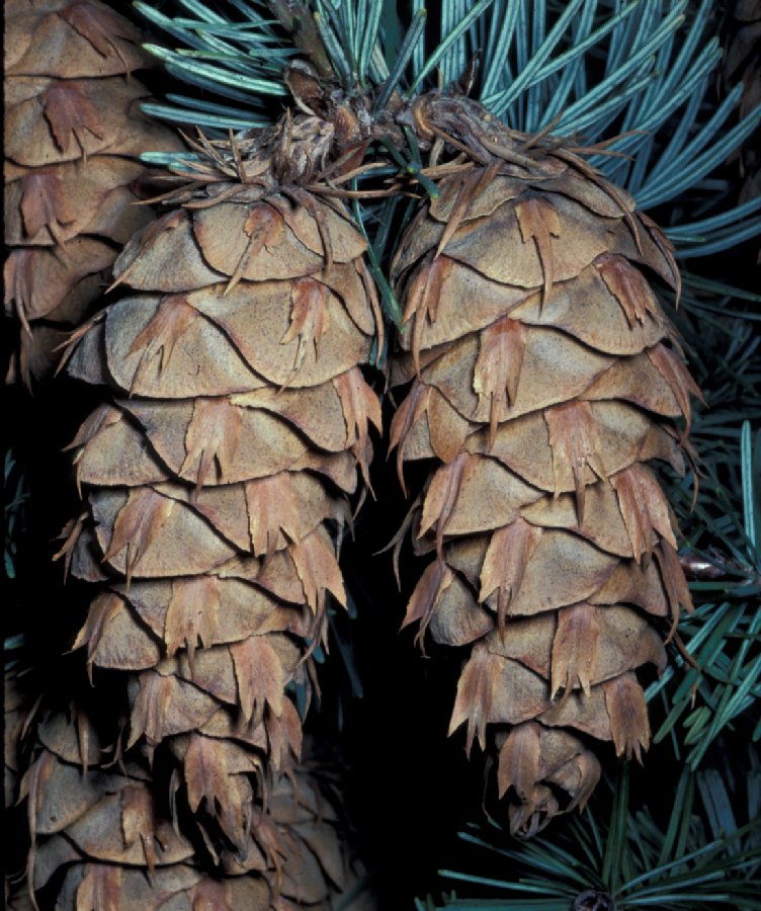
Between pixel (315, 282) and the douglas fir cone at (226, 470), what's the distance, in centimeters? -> 2.1
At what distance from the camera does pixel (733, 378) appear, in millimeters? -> 221
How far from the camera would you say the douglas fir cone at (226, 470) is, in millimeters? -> 160
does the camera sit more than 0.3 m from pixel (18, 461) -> no
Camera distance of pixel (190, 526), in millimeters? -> 164
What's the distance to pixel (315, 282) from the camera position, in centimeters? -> 16.2
